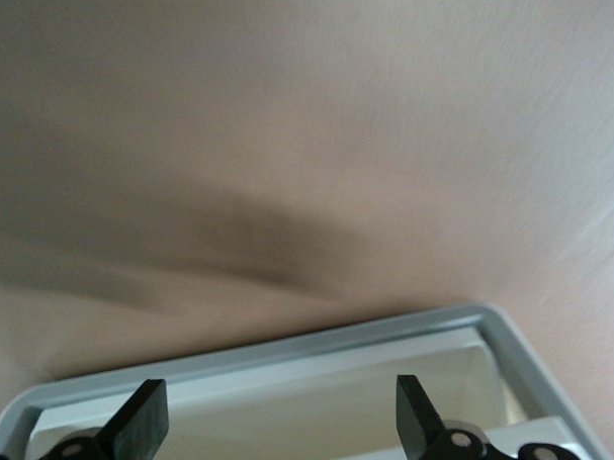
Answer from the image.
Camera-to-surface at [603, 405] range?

about 33.9 cm

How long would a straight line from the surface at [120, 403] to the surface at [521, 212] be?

about 23.8 cm

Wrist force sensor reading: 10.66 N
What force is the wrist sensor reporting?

The wrist sensor is reporting a force of 10.66 N.

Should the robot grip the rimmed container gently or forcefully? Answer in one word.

Gently

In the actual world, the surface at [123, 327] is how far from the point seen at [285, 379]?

about 9.4 cm

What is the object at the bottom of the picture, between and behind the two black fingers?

It is a pale, shallow container with a raised grey rim.

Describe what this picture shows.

Two black gripper fingers are above a pale container with a grey rim, next to a plain brownish surface with a soft shadow across it.

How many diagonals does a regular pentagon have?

A regular pentagon has five diagonals.

